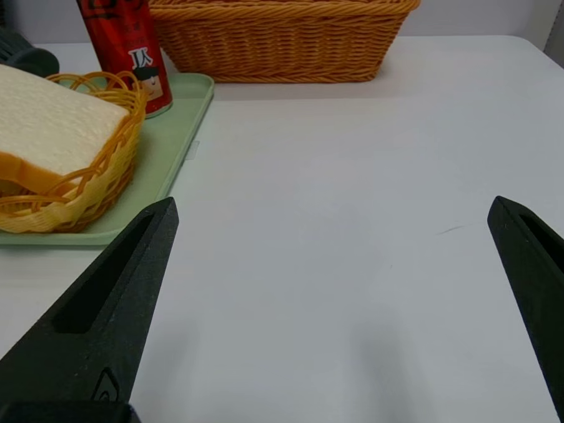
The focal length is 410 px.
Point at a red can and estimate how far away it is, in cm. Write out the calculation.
Position in the image: (117, 19)
Edge pixels: (100, 63), (158, 41)
Span in pixels = √((158 − 100)² + (63 − 41)²) = 62 px
Physical span ≈ 5.4 cm
Distance from the camera = focal length × physical span / span in pixels = 410 × 5.4 / 62 = 35.7 cm
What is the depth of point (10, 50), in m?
0.399
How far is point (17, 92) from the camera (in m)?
0.281
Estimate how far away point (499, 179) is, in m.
0.306
